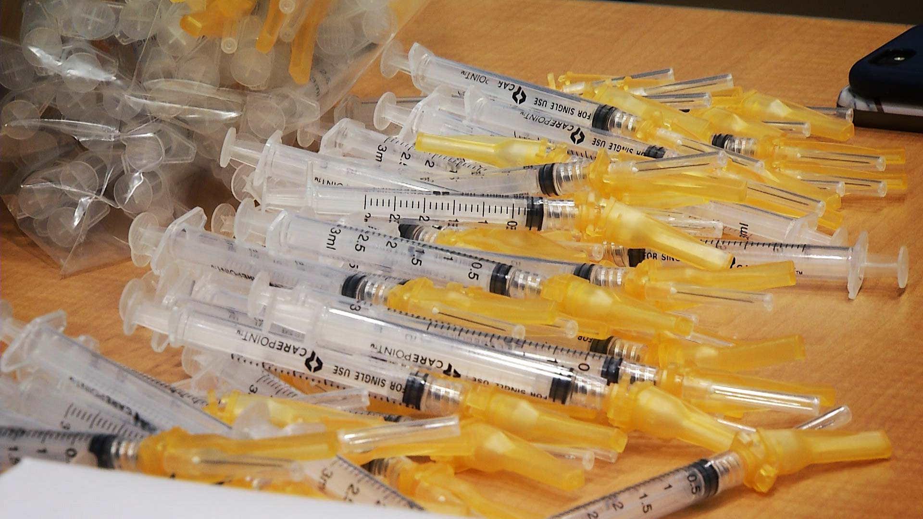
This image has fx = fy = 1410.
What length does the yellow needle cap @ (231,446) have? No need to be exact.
close to 0.05m

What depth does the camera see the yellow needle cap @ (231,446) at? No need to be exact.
0.36m, roughly.

